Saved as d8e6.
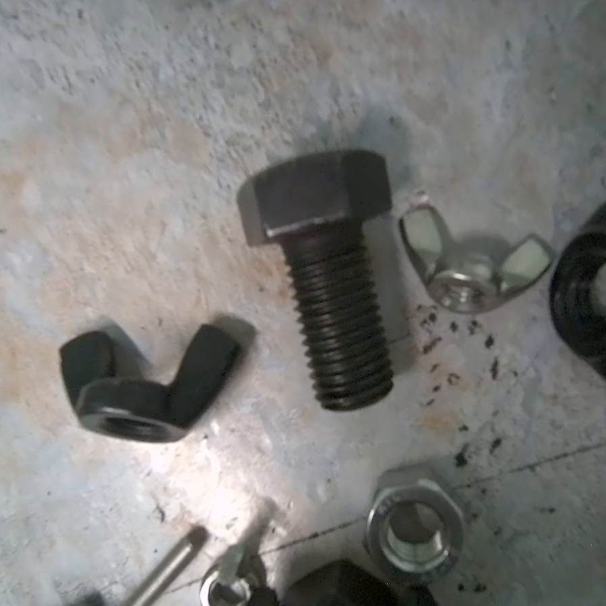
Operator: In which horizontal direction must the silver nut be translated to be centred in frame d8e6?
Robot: Left.
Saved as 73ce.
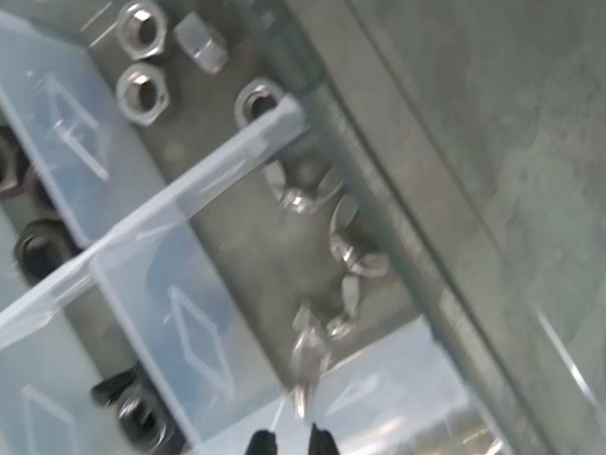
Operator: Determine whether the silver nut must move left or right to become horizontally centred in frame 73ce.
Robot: Right.
